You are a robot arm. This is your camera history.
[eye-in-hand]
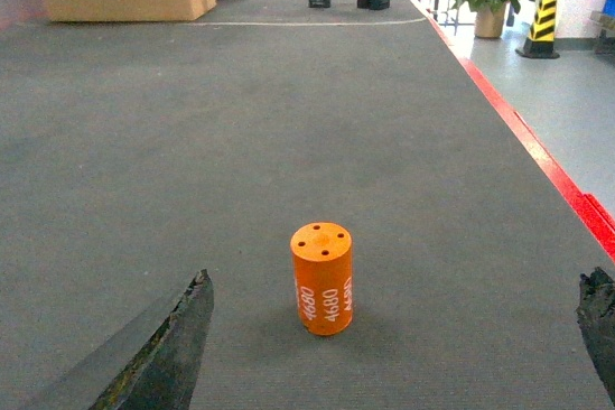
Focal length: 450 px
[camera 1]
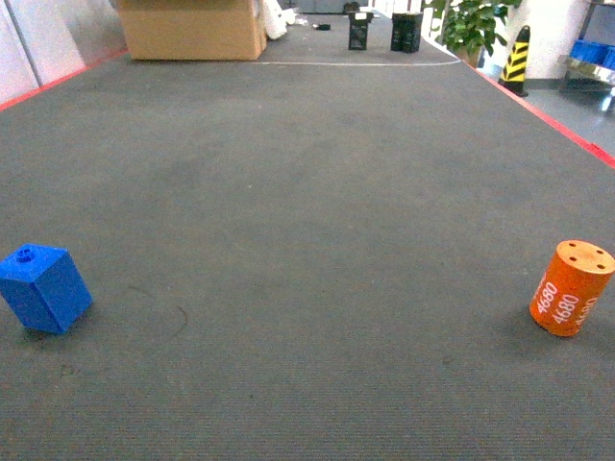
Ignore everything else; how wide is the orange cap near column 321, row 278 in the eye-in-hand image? 4.2 centimetres.
